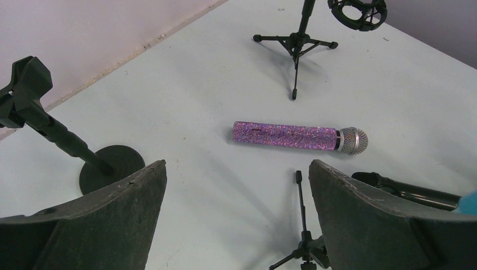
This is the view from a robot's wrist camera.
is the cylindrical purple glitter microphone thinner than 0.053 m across yep
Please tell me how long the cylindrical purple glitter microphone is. 0.232 m
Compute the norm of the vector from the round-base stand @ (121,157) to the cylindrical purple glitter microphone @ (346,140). 0.395 m
